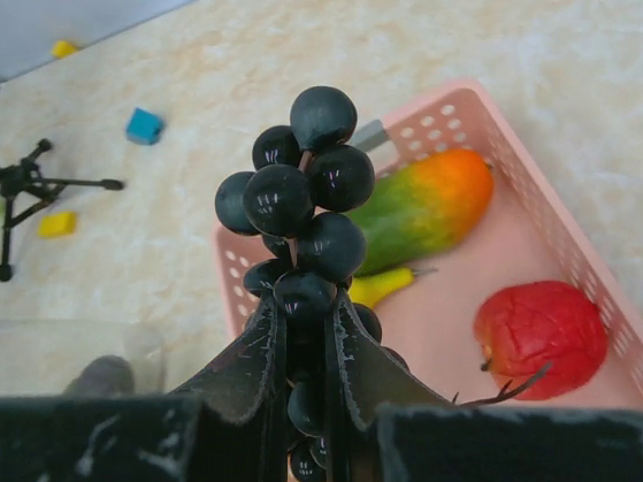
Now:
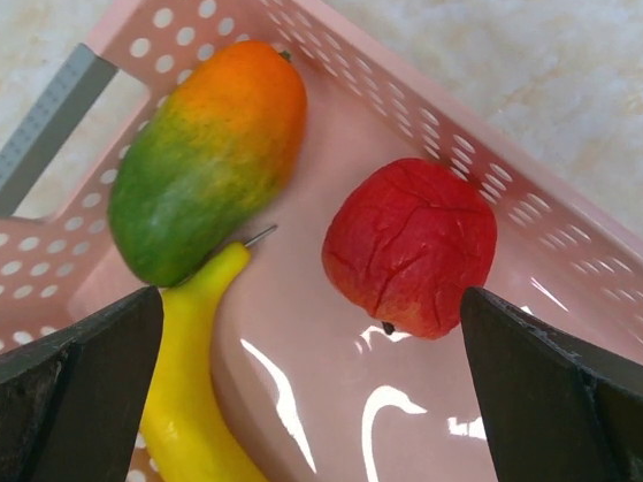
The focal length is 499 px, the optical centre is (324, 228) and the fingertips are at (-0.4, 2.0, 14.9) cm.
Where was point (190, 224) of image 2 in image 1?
[388, 242]
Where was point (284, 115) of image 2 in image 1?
[472, 200]
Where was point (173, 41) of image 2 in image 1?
[425, 135]
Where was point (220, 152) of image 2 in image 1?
[426, 206]
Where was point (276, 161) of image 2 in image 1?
[456, 225]
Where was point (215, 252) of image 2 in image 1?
[393, 267]
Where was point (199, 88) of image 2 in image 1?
[429, 166]
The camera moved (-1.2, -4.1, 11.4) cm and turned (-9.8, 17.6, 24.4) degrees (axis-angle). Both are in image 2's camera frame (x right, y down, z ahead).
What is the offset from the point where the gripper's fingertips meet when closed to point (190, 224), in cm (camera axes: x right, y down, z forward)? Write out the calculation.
In image 1: (388, 242)
Lens distortion: small
Corrected for the turn = (388, 242) rotated by (9.8, -17.6, -24.4) degrees = (219, 162)
Parallax in y = 162 - 224 = -62 px
Pixels from centre = 162 - 228 = -66 px
Depth = (focal length * move down - pixels from centre * move ahead) / parallax = (499 * (-4.1) - (-66) * 11.4) / (-62) = (-2045.9 - (-752.4)) / (-62) = -1293.5 / (-62) = 20.9 cm
Right of the camera = (x - centre x) * depth / focal length = (190 - 324) * 20.9 / 499 = -5.6 cm
Down from the camera = (y - centre y) * depth / focal length = (224 - 228) * 20.9 / 499 = -0.2 cm
From the fingertips = (right, down, depth) - fingertips = (-5.6, -0.2, 20.9) - (-0.4, 2.0, 14.9) = (-5.2, -2.2, 6.0) cm
Between the fingers? no
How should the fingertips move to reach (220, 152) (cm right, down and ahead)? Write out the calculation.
In image 1: (426, 206)
Lens distortion: small
Corrected for the turn = (426, 206) rotated by (9.8, -17.6, -24.4) degrees = (239, 113)
Parallax in y = 113 - 152 = -39 px
Pixels from centre = 113 - 228 = -115 px
Depth = (focal length * move down - pixels from centre * move ahead) / parallax = (499 * (-4.1) - (-115) * 11.4) / (-39) = (-2045.9 - (-1311)) / (-39) = -734.9 / (-39) = 18.8 cm
Right of the camera = (x - centre x) * depth / focal length = (220 - 324) * 18.8 / 499 = -3.9 cm
Down from the camera = (y - centre y) * depth / focal length = (152 - 228) * 18.8 / 499 = -2.9 cm
From the fingertips = (right, down, depth) - fingertips = (-3.9, -2.9, 18.8) - (-0.4, 2.0, 14.9) = (-3.5, -4.9, 3.9) cm
Between the fingers? no
